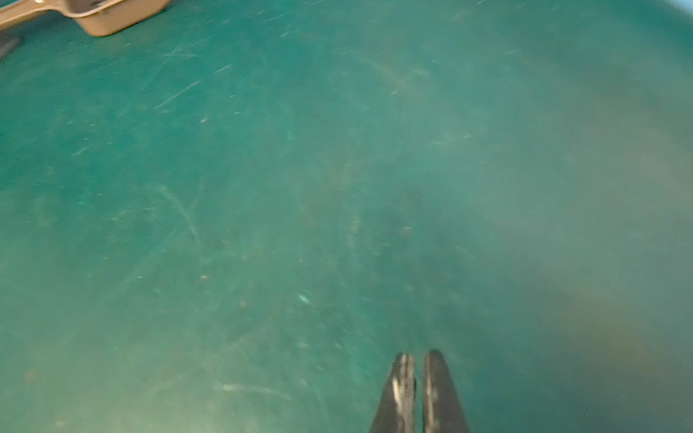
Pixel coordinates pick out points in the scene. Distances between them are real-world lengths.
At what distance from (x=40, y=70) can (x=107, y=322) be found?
0.217m

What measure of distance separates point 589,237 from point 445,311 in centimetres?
8.7

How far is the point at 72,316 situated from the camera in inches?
8.82

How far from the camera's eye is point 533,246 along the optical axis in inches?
7.57

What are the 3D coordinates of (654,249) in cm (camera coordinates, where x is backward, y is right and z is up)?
(-17.8, 16.2, -1.7)

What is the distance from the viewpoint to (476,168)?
0.218 meters

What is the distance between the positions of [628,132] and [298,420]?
23.6 cm

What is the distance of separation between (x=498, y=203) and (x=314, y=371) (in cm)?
12.5

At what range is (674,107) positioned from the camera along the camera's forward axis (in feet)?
0.686

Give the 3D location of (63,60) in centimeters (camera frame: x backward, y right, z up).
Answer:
(-32.5, -21.5, 11.5)

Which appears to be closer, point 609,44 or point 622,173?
point 622,173

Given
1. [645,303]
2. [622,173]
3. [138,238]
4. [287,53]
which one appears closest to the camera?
[645,303]

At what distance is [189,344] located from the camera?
207mm

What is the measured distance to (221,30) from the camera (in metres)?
0.314

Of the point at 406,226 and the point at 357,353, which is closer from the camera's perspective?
the point at 357,353

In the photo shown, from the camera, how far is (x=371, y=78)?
10.39 inches

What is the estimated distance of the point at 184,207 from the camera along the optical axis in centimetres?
24.3
